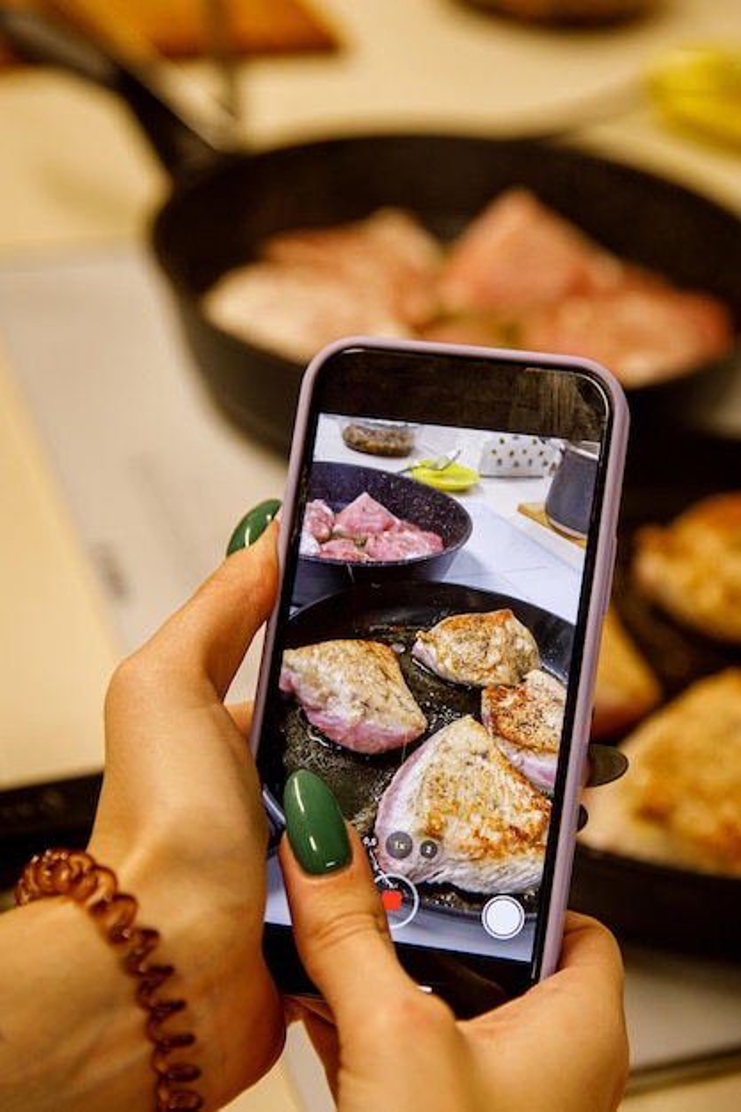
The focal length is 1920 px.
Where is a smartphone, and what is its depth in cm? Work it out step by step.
Position in the image: (443, 642)
Edges: (454, 349), (459, 1015)
Span in the image = √((459 - 454)² + (1015 - 349)²) = 666 px
Physical span ≈ 14.9 cm
Distance from the camera = focal length · physical span / span in the image = 1920 · 14.9 / 666 = 43.0 cm
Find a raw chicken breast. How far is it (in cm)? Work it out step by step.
Position in the image: (635, 331)
Edges: (523, 329), (733, 331)
Span in the image = √((733 - 523)² + (331 - 329)²) = 210 px
Physical span ≈ 9.1 cm
Distance from the camera = focal length · physical span / span in the image = 1920 · 9.1 / 210 = 83.2 cm
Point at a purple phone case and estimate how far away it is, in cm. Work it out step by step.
Position in the image: (597, 581)
Edges: (443, 347), (555, 965)
Span in the image = √((555 - 443)² + (965 - 347)²) = 628 px
Physical span ≈ 13.9 cm
Distance from the camera = focal length · physical span / span in the image = 1920 · 13.9 / 628 = 42.5 cm
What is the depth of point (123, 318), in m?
0.87
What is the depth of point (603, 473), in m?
0.43
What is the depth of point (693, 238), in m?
0.89
